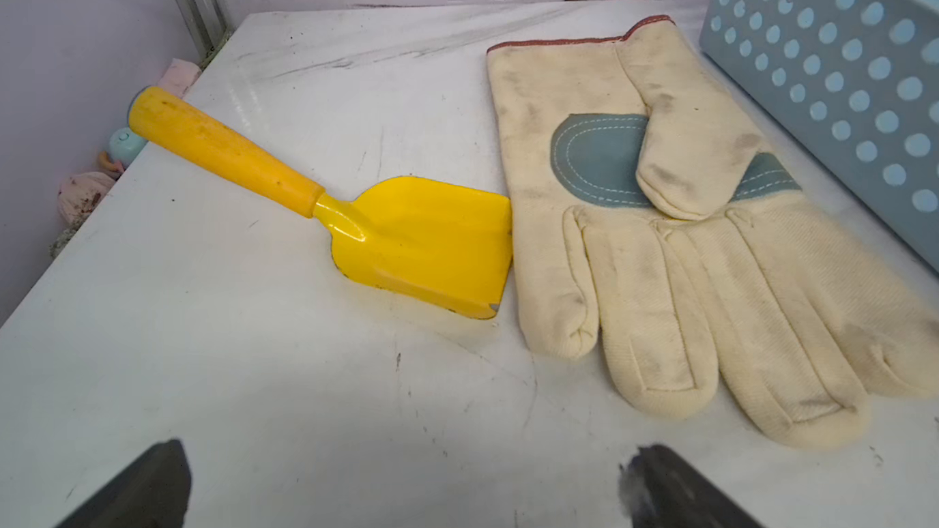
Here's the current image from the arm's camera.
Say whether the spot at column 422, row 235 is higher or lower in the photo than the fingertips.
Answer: In the photo, the spot at column 422, row 235 appears higher than the fingertips.
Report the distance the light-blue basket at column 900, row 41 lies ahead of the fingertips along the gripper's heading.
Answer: About 13.2 centimetres.
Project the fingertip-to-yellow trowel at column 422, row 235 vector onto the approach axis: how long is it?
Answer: About 13.1 centimetres.
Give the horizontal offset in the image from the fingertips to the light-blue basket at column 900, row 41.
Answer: From here, 19.7 centimetres to the right.
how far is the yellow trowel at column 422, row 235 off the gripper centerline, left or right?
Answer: My estimate is 0.4 centimetres to the right.
